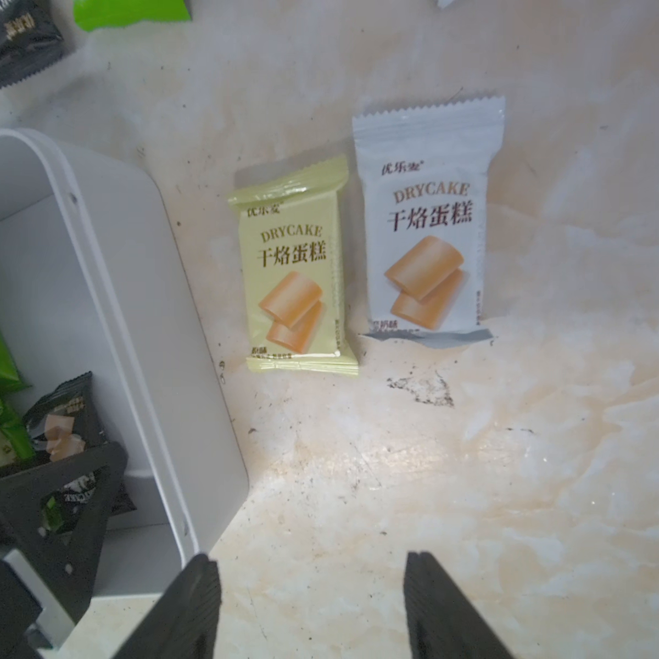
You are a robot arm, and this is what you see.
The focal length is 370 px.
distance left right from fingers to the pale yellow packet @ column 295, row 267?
10 mm to the left
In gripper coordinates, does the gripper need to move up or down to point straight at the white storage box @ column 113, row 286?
up
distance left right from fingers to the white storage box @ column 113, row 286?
78 mm to the left
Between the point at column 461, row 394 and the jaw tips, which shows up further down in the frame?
the jaw tips
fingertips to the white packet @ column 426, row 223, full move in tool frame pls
42 mm to the right, 63 mm up, 83 mm forward
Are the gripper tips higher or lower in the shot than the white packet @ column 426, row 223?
lower
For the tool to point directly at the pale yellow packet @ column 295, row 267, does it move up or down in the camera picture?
up
